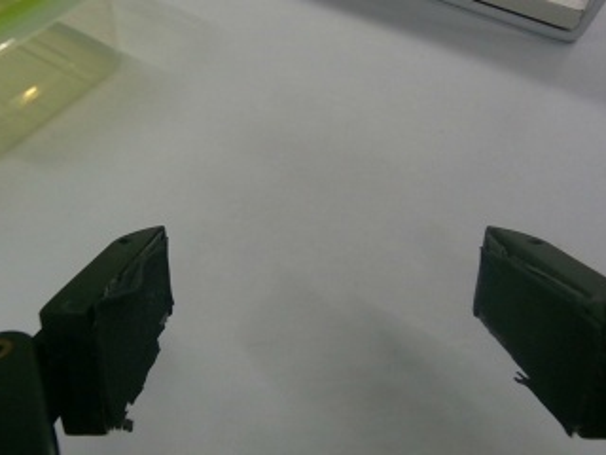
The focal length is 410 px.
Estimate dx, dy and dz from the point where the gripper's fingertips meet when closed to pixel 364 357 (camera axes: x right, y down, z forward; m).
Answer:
(0.014, 0.031, 0.012)

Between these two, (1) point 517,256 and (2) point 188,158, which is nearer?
(1) point 517,256

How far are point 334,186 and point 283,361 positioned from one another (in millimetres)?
67

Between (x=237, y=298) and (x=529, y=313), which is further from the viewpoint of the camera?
(x=237, y=298)

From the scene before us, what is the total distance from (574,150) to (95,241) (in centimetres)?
18.9

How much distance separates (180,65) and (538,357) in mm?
181

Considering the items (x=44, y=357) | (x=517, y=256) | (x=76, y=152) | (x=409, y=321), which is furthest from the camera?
(x=76, y=152)

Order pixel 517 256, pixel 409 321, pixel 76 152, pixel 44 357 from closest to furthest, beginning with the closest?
pixel 44 357, pixel 517 256, pixel 409 321, pixel 76 152

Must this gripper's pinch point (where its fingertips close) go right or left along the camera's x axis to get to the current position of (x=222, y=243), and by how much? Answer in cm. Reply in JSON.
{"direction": "left", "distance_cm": 3.2}

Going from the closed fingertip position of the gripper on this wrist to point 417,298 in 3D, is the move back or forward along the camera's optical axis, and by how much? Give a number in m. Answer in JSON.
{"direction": "forward", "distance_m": 0.023}

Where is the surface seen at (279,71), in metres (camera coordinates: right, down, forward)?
(-0.011, -0.073, 0.191)

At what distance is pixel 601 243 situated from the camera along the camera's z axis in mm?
149

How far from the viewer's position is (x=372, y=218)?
15.0 cm

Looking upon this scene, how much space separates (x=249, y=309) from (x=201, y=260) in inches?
0.95

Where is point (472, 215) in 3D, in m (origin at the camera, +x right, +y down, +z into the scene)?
(0.062, -0.005, 0.153)

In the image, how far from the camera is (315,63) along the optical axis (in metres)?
0.194

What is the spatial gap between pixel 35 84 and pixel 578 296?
0.214 meters

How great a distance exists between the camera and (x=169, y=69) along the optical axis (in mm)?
188

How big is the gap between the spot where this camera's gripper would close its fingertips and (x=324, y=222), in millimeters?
38

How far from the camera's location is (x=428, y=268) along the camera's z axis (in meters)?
0.141

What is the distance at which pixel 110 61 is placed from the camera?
0.190 m

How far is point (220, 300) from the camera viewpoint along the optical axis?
0.132m

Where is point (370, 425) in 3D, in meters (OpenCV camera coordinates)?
(0.019, 0.055, 0.115)

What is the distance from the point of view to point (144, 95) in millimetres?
178

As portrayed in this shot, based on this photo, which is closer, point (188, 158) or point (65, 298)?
point (65, 298)

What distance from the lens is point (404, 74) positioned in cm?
19.2

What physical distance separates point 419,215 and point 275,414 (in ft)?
0.277
